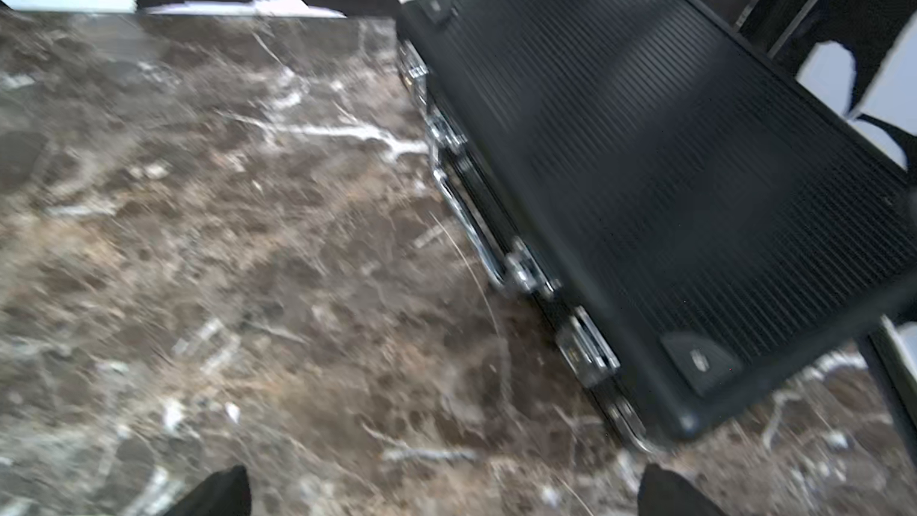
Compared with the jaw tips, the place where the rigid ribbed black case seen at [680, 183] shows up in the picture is higher.
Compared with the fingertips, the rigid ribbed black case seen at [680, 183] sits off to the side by 12.5cm right.
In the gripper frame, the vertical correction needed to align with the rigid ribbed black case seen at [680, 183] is 2.4cm up.
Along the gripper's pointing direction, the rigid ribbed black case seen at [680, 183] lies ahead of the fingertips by 14.3cm.
